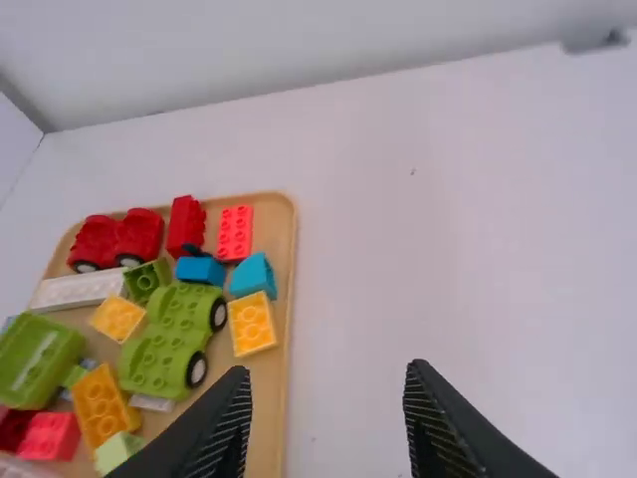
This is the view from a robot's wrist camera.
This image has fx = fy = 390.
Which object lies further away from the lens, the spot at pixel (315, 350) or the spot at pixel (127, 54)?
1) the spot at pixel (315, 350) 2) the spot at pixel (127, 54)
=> 2
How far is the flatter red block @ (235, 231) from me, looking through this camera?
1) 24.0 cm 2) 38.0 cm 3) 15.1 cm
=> 2
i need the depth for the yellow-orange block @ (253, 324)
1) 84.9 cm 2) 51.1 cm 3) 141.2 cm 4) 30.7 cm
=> 4
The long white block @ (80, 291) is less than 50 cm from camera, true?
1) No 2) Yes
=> 2
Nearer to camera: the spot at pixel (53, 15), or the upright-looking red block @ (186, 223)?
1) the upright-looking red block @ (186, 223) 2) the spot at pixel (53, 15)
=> 1
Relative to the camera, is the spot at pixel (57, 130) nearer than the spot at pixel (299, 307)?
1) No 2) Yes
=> 1
